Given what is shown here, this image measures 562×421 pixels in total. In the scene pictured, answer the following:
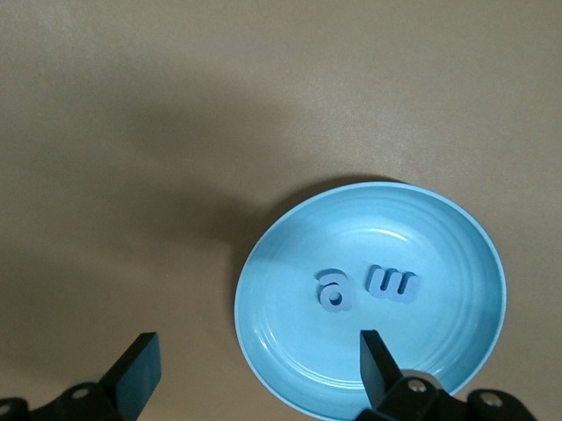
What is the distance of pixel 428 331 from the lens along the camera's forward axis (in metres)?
0.269

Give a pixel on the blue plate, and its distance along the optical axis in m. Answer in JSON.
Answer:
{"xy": [281, 264], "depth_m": 0.252}

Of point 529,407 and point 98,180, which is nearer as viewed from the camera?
point 98,180

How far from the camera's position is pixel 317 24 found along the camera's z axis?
221mm

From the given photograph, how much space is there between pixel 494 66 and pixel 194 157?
8.49 inches

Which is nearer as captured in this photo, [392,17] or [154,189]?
[392,17]

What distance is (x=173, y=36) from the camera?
0.731ft

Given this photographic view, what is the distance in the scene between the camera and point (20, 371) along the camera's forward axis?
28.7 cm

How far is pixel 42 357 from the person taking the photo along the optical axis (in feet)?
0.931

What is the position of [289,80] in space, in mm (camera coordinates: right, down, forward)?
(4, -89, 230)

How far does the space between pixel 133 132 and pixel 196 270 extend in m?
0.112

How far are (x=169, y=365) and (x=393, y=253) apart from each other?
0.678 ft

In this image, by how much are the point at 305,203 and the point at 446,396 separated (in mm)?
139

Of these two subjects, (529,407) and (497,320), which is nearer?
(497,320)

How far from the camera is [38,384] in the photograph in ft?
0.954

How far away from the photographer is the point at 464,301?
10.20 inches

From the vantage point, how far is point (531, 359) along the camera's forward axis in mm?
285

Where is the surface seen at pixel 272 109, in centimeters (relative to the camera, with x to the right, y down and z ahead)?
(-0.7, -7.1, 23.5)
